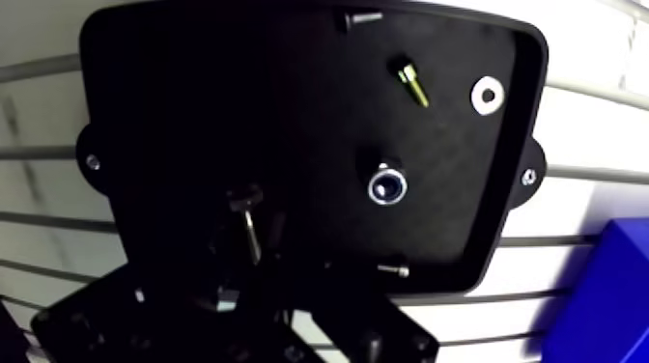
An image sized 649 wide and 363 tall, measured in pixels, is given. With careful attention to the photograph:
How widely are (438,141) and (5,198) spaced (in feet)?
0.900

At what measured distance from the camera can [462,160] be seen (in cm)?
16.9

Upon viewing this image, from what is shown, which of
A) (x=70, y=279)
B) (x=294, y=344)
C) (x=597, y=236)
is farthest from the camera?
(x=70, y=279)

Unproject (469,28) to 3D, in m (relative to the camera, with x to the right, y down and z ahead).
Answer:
(0.063, -0.069, 0.137)

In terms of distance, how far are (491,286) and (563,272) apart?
0.198ft

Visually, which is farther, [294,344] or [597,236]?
[597,236]

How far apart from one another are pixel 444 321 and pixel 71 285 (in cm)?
27.4

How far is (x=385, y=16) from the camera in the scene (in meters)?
0.136

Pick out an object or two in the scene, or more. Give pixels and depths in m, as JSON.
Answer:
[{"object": "blue bin", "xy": [618, 291], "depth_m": 0.175}]

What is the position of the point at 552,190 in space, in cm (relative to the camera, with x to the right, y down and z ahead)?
(13.3, -0.1, 18.2)

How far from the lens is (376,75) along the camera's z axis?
0.149m

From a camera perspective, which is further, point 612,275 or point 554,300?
point 554,300

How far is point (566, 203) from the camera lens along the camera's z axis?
7.32 inches

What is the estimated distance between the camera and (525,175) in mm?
166

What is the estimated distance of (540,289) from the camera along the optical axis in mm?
224

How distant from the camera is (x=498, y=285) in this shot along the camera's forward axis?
219 millimetres

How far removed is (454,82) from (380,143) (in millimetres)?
44

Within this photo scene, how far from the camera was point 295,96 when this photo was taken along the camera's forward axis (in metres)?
0.154
